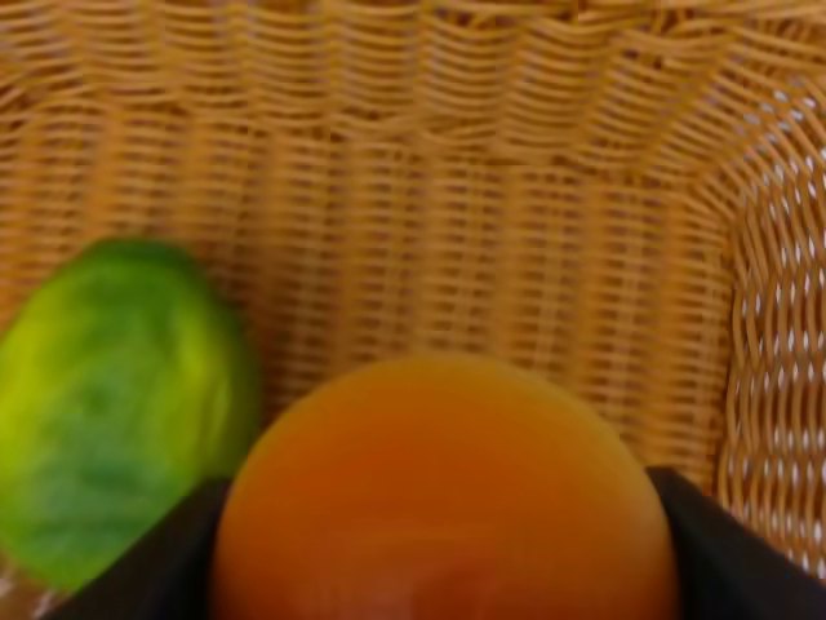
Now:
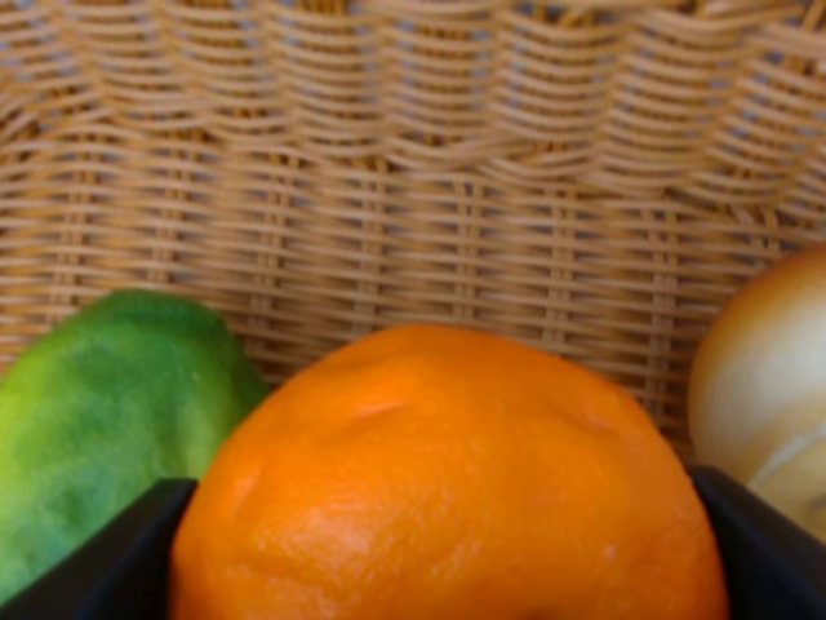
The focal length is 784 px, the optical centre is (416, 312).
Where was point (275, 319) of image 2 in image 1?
[238, 264]
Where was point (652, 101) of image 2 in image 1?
[542, 87]
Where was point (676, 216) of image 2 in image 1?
[564, 179]
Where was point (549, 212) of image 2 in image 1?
[464, 175]
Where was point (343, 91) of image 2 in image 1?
[296, 73]
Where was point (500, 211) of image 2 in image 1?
[424, 174]
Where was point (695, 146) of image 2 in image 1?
[576, 123]
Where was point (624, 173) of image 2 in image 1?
[522, 144]
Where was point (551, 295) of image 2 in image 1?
[466, 241]
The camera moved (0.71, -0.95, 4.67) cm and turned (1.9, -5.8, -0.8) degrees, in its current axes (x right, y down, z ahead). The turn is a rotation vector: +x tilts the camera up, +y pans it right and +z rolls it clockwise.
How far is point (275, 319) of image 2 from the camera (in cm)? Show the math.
Match in image 1: (238, 264)
Lens distortion: small
With the camera's turn undone = (238, 264) rotated by (-1.9, 5.8, 0.8) degrees = (321, 289)
Shift in x = 321 − 275 = 46 px
Pixels from centre = 321 − 416 = -95 px
Depth = (focal length × move right − pixels from centre × move ahead) ÷ shift = (784 × 0.71 − (-95) × 4.67) ÷ 46 = (556.64 − (-443.65)) ÷ 46 = 1000.29 ÷ 46 = 21.7 cm
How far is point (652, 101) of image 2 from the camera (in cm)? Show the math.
Match in image 1: (542, 87)
Lens distortion: small
With the camera's turn undone = (542, 87) rotated by (-1.9, 5.8, 0.8) degrees = (627, 113)
Shift in x = 627 − 652 = -25 px
Pixels from centre = 627 − 416 = 211 px
Depth = (focal length × move right − pixels from centre × move ahead) ÷ shift = (784 × 0.71 − 211 × 4.67) ÷ (-25) = (556.64 − 985.37) ÷ (-25) = -428.73 ÷ (-25) = 17.1 cm
